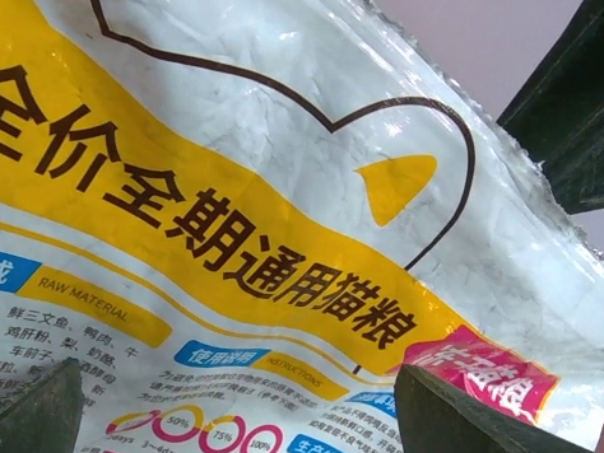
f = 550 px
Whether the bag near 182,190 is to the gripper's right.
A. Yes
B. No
B

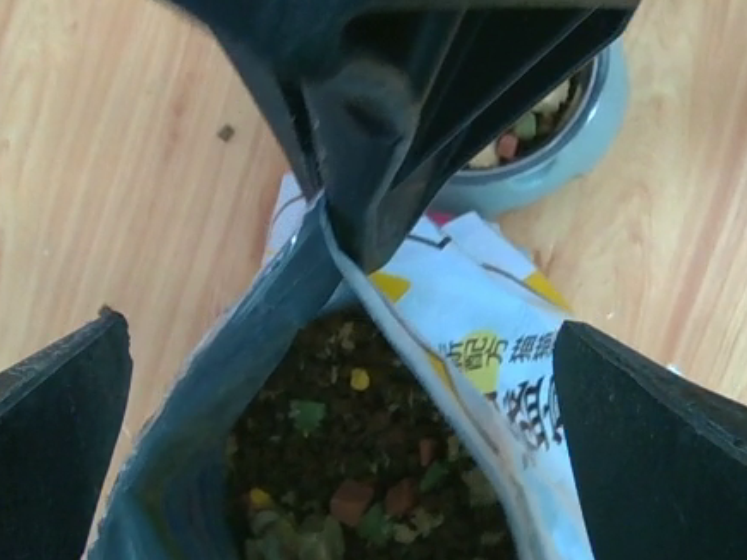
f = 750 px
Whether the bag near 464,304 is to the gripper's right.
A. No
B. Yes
B

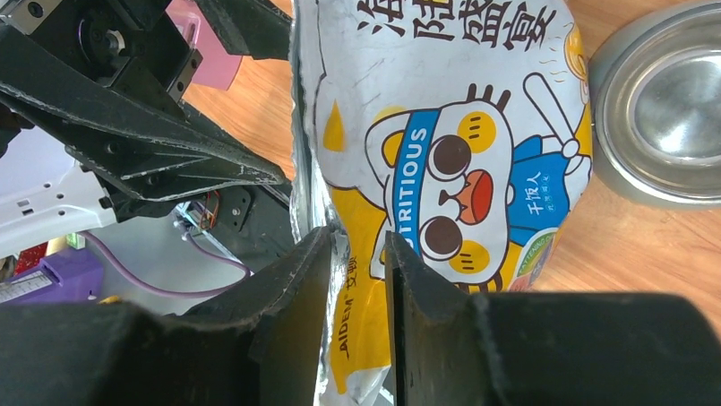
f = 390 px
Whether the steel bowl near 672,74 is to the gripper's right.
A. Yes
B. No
A

